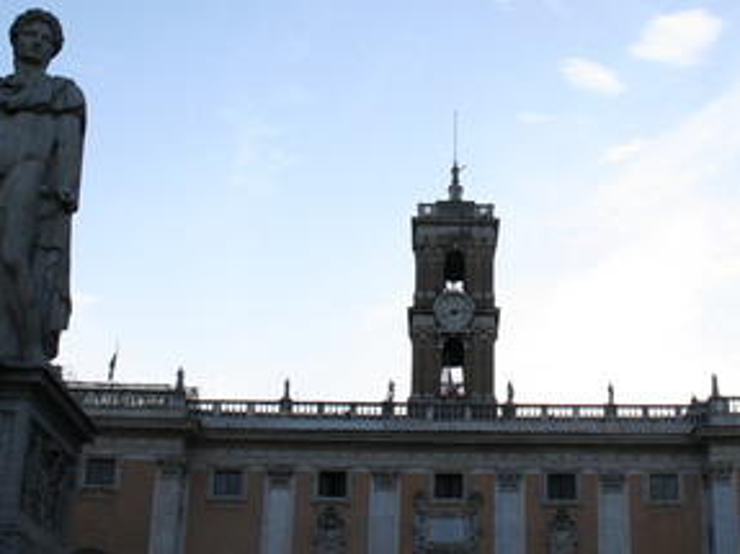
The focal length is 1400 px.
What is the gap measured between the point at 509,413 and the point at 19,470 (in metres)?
42.9

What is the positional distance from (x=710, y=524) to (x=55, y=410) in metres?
41.2

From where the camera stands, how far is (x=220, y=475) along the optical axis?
5274 centimetres

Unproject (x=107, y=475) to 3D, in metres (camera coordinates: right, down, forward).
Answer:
(-9.47, 7.17, 51.84)

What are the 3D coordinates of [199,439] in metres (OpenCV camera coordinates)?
(-6.28, 6.02, 52.87)

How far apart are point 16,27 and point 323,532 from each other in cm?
3976

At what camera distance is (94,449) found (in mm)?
51937

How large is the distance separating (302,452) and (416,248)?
16076mm

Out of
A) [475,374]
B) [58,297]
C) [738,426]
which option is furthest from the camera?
[475,374]

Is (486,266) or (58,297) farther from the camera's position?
(486,266)

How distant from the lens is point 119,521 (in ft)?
168

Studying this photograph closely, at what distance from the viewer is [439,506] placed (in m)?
51.9

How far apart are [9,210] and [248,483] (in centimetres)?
4039

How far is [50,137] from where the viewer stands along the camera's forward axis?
13.4m

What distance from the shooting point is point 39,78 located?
13678 mm

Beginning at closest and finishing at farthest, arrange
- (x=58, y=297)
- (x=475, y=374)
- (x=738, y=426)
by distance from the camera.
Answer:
(x=58, y=297) < (x=738, y=426) < (x=475, y=374)

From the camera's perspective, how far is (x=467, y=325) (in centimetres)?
6227

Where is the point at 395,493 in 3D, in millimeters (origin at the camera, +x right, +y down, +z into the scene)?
(986, 8005, 52191)

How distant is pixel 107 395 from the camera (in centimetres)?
5300

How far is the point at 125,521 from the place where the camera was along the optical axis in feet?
168

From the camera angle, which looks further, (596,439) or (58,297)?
(596,439)

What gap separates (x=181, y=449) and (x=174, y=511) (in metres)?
2.24

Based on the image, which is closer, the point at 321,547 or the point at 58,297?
the point at 58,297
